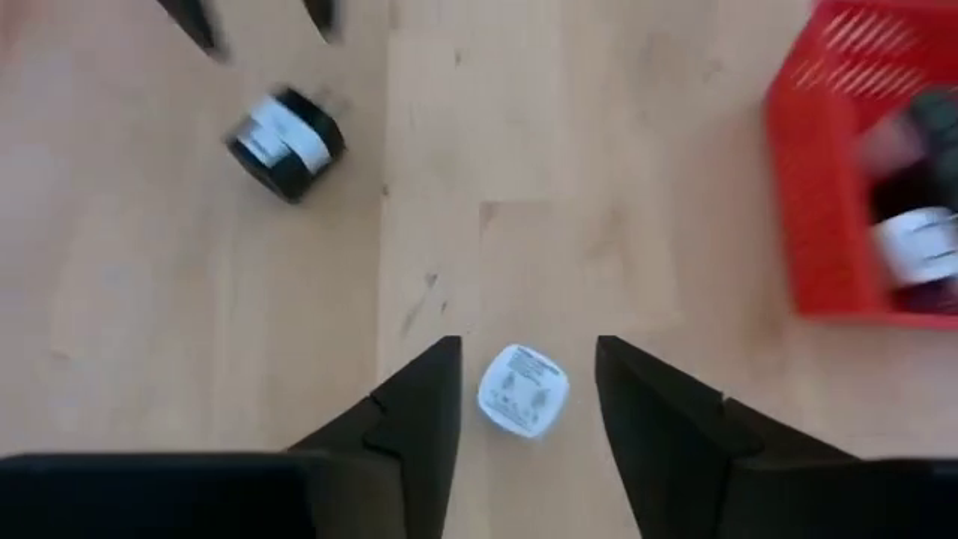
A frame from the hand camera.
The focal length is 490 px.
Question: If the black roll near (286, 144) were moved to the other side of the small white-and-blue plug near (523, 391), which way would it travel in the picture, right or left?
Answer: right

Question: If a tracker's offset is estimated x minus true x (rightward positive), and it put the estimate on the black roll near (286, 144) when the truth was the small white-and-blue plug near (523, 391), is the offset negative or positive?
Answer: negative

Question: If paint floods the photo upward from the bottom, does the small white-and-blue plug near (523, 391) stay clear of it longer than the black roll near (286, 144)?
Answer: no

